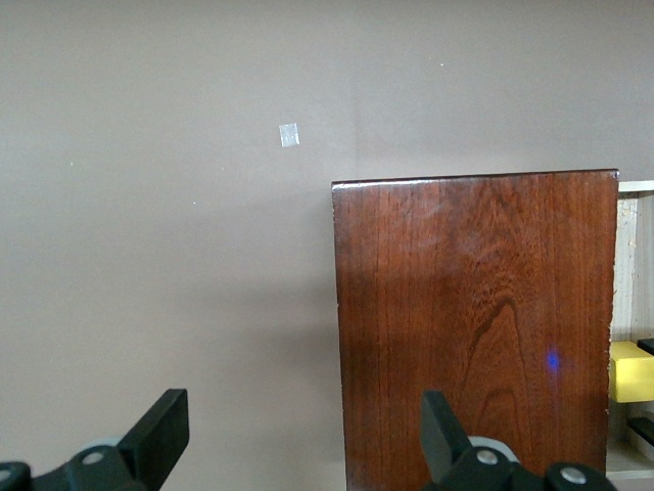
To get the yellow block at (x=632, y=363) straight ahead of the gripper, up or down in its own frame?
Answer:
Down.
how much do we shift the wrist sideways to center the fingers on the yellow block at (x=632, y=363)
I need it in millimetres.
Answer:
328 mm right.
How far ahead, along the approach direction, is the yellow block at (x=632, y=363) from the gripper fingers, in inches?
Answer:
9.6 in.
